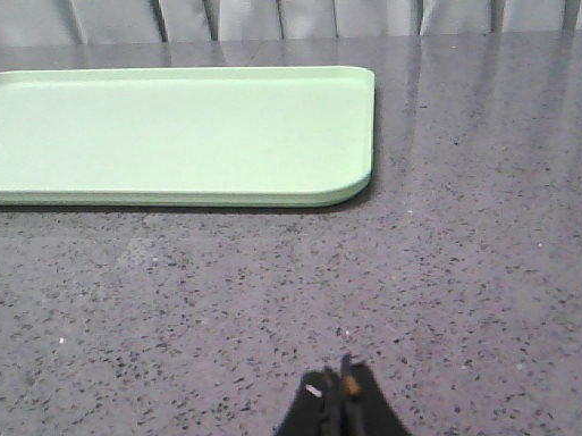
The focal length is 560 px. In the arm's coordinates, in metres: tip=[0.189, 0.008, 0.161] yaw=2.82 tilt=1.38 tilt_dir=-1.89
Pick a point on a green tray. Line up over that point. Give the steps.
Green tray: at (168, 136)
Spot straight below the gripper: below the image
Offset right in the image ~ -0.123 m
Offset up in the image ~ 0.314 m
Image right, in the arm's axes = (cos(yaw), sin(yaw)) = (cos(2.82), sin(2.82)) = (-0.949, 0.316)
Image up, in the arm's axes = (-sin(yaw), cos(yaw)) = (-0.316, -0.949)
Move = offset right * image right + offset up * image up = -0.123 * (-0.949, 0.316) + 0.314 * (-0.316, -0.949) = (0.018, -0.337) m
Target = tip + move = (0.189, 0.008) + (0.018, -0.337) = (0.207, -0.329) m
Distance to move = sqrt(0.018**2 + (-0.337)**2) = 0.337 m
Already lined up (within 0.02 m)? 0.337 >= 0.02, so no
